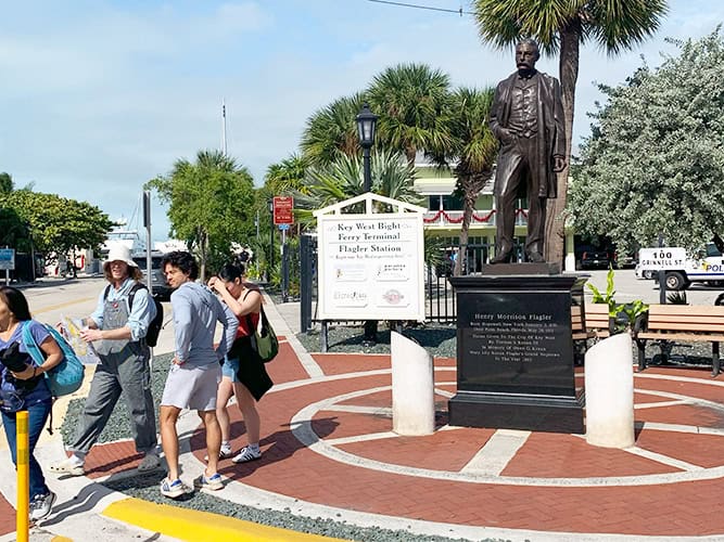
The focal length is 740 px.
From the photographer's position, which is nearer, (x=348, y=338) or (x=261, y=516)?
(x=261, y=516)

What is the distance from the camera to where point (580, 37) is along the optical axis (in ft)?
64.7

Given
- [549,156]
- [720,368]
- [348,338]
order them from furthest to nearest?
1. [348,338]
2. [720,368]
3. [549,156]

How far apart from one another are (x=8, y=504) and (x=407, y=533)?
114 inches

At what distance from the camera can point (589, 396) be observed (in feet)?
20.9

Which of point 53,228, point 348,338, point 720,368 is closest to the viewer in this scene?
point 720,368

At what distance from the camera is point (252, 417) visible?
6.09 m

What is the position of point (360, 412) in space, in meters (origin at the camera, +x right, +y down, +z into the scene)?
(-0.01, 1.50, 7.88)

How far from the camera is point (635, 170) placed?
13.3 metres

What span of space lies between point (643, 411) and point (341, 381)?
3903mm

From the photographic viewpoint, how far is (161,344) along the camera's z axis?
1465 cm

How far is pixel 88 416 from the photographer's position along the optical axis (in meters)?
5.68

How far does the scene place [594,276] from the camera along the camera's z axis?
40.6m

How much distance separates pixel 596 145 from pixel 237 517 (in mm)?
14388

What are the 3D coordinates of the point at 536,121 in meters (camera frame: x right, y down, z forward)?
(1.73, -1.48, 7.41)

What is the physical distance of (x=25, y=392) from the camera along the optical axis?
15.5ft

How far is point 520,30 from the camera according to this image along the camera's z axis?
19.6m

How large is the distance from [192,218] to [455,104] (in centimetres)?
1219

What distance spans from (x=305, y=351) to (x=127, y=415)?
533 centimetres

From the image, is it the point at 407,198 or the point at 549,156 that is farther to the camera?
the point at 407,198

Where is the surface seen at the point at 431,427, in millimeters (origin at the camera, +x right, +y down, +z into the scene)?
(640, 1447, 6868)

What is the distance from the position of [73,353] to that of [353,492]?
2.16 m

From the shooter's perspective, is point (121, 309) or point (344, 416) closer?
point (121, 309)
